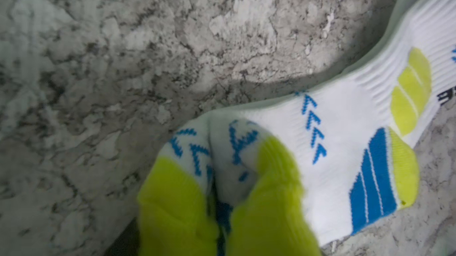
claw alignment to the white socks near (332, 139): Right: 6.0 cm and up: 2.3 cm.
fingertip plane to the white socks near (332, 139): 2.6 cm.
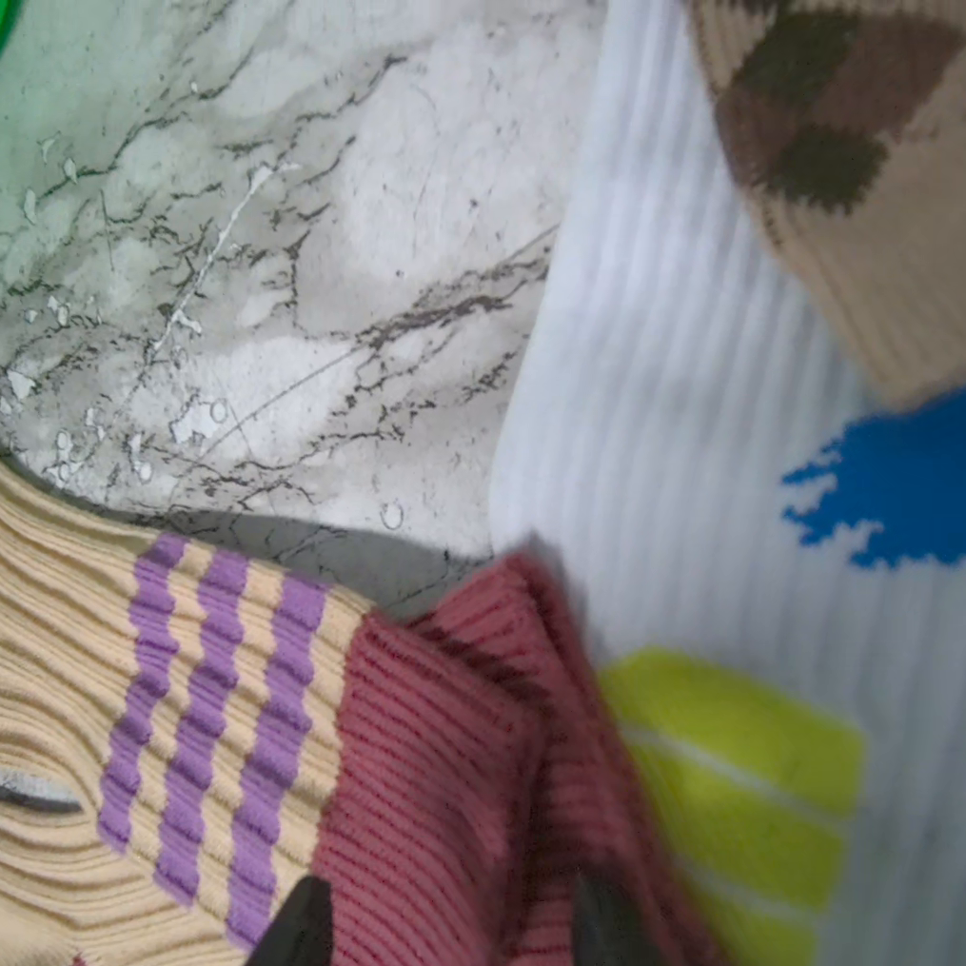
fingertip plane to the stacked maroon cuffs near (431, 820): 2.0 cm.
